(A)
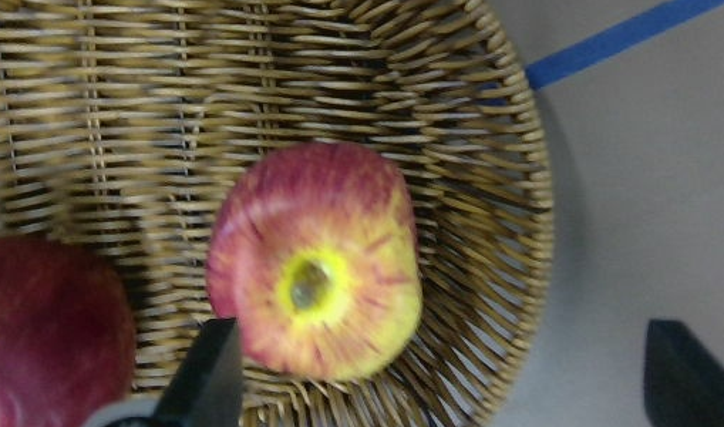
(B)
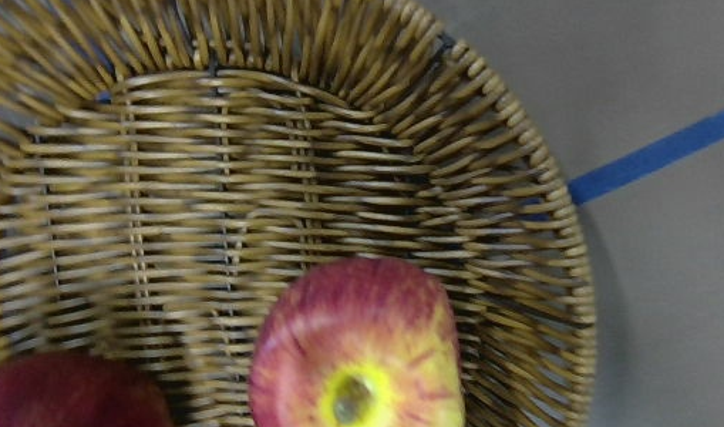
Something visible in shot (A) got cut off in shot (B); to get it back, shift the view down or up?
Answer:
down
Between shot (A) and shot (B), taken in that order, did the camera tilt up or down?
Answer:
up
